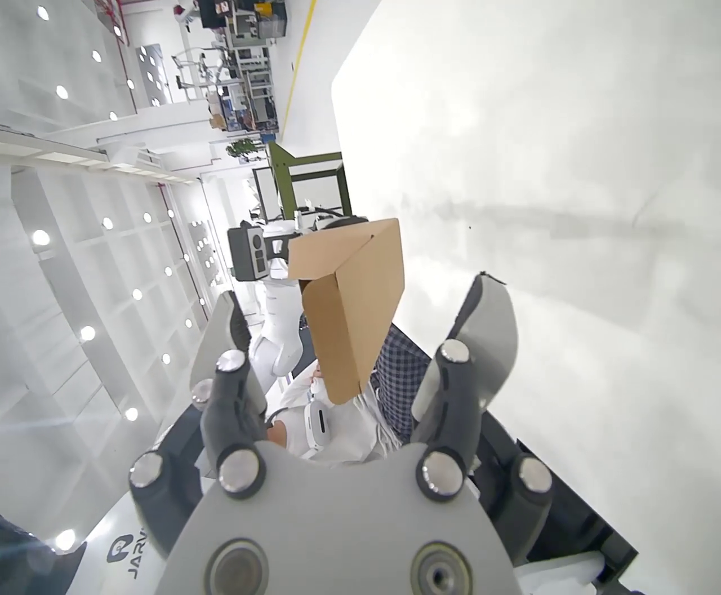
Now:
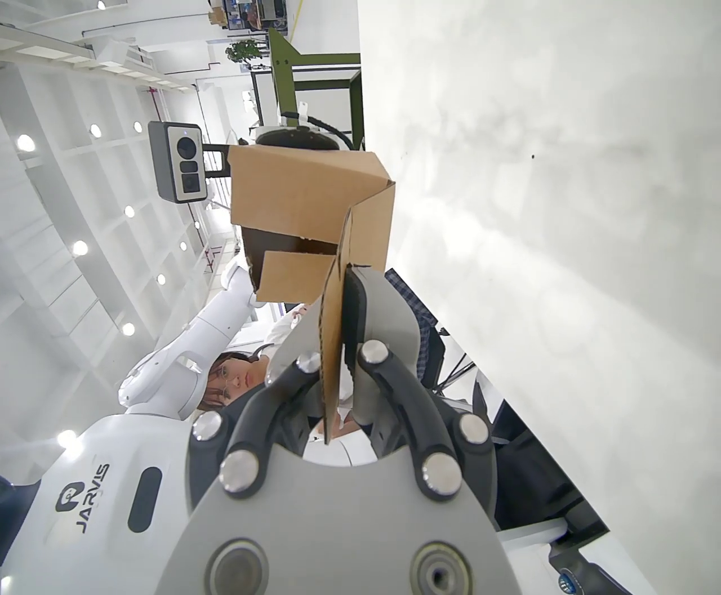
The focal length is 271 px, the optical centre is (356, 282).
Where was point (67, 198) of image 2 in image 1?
[78, 286]
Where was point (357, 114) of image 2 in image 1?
[344, 194]
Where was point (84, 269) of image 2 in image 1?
[90, 354]
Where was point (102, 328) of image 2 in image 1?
[105, 414]
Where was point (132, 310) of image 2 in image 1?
[135, 394]
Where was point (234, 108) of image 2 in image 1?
[235, 195]
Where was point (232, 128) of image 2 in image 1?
[234, 212]
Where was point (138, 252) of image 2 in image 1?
[144, 333]
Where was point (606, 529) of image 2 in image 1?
[635, 552]
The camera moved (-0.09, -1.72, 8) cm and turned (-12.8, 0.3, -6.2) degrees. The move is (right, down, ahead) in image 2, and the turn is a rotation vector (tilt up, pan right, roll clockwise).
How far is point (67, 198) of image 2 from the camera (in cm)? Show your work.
In image 1: (78, 286)
Lens distortion: too large to triangulate
Depth by eye ≈ 321.4 cm
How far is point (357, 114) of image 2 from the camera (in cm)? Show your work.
In image 1: (344, 194)
Lens distortion: small
Corrected for the turn = (344, 194) rotated by (12.8, -0.3, 6.2) degrees = (355, 120)
Shift in y = 120 - 114 = 6 px, too small to triangulate
Depth by eye ≈ 106.2 cm
